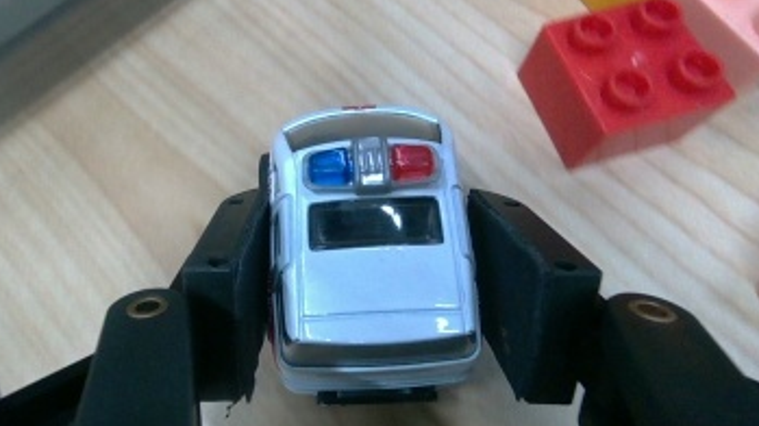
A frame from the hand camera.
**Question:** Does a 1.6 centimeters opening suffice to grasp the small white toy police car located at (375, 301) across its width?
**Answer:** no

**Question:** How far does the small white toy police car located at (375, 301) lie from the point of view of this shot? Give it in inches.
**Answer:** 2.8 inches

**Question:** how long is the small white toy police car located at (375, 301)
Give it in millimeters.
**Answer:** 50 millimeters

